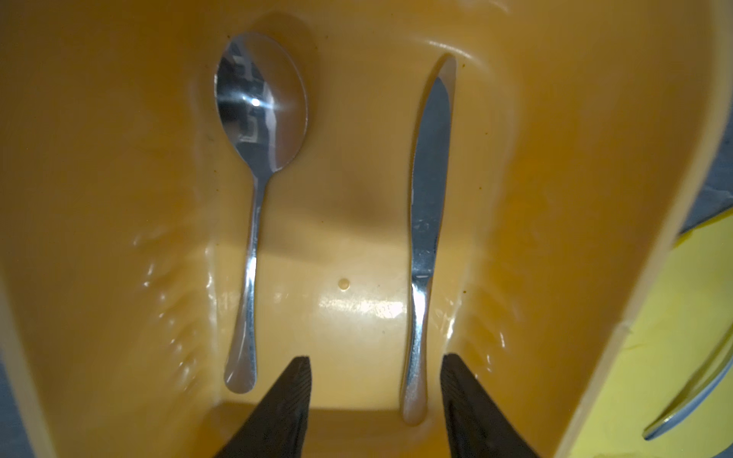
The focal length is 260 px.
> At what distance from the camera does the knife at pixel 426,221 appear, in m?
around 0.128m
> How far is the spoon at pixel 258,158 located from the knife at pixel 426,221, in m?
around 0.081m
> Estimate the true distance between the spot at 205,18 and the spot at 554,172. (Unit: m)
around 0.141m
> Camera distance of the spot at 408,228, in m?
around 0.129m
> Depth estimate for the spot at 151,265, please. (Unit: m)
around 0.098m
